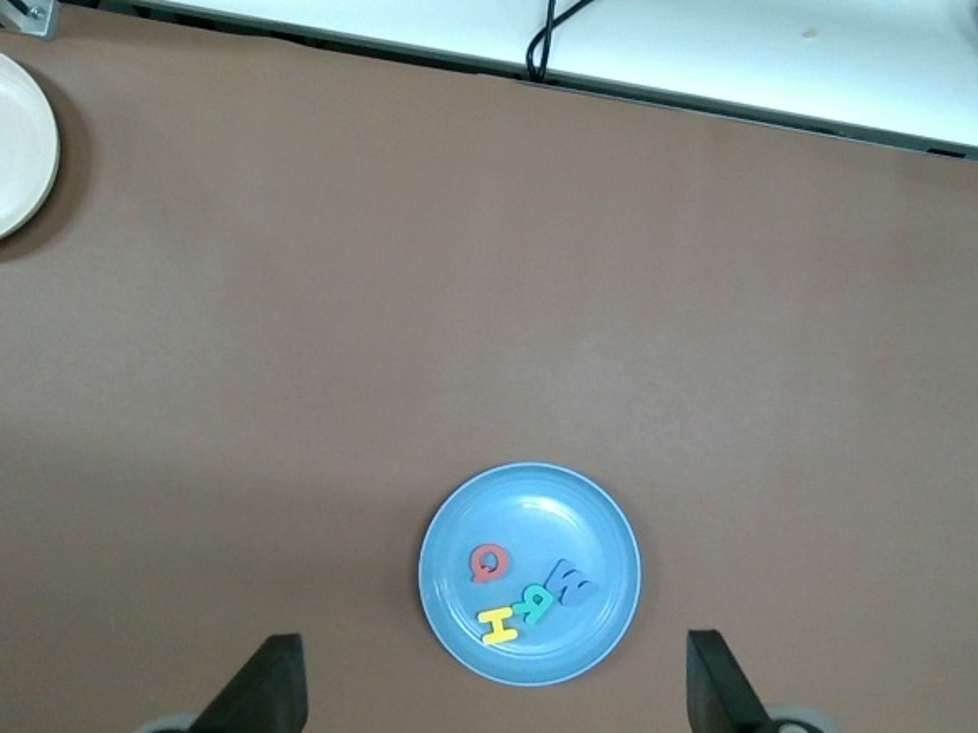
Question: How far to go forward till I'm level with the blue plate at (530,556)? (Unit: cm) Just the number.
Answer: 41.6

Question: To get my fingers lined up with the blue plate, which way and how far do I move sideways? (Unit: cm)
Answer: 0.6 right

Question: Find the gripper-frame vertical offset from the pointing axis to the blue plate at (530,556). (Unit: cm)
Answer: 12.8 down

